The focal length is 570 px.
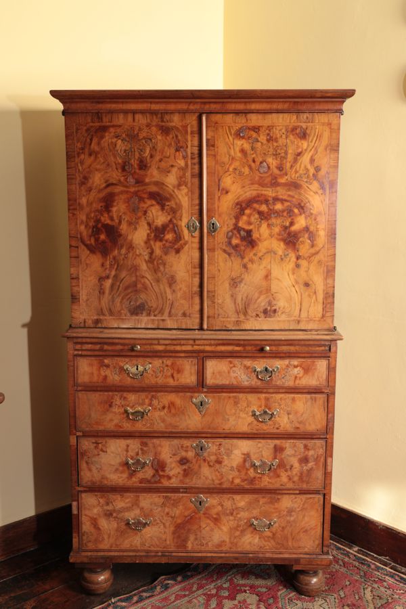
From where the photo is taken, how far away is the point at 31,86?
2.56 meters

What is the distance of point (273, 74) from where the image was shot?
2.88 metres

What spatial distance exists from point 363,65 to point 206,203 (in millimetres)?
1038

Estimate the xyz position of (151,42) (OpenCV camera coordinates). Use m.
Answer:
(-0.26, -1.32, 2.87)

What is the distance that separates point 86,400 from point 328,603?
4.22 ft

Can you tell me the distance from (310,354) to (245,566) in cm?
107

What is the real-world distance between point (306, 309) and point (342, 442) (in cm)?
90

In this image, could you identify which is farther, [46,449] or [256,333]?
[46,449]

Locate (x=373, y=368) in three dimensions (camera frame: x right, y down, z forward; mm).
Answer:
(793, 297, 2645)

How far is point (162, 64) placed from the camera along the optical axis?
9.57 ft

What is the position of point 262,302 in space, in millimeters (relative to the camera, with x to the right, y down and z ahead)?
(236, -9, 2242)

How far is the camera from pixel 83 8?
2652 mm

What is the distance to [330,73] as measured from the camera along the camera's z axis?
8.75ft

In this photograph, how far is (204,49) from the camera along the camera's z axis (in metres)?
3.06

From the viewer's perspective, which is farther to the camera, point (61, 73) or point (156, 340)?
point (61, 73)

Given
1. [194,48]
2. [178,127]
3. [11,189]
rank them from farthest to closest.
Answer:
[194,48] → [11,189] → [178,127]

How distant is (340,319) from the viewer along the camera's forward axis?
108 inches

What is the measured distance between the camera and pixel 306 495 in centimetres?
229

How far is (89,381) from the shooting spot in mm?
2256

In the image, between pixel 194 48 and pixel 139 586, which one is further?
pixel 194 48

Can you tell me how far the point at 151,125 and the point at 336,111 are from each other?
0.70 meters

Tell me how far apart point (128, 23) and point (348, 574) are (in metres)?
2.77

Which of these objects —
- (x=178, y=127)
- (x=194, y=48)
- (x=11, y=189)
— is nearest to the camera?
(x=178, y=127)
